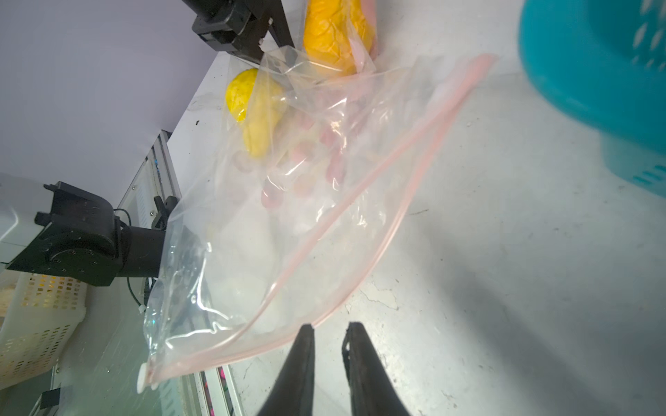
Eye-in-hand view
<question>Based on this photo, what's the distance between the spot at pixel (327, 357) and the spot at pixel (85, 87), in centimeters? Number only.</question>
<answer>60.9</answer>
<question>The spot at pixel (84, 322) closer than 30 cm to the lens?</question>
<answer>no</answer>
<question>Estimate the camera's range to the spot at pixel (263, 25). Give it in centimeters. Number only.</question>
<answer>22.3</answer>
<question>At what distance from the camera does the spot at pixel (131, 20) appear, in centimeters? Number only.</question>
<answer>41.7</answer>
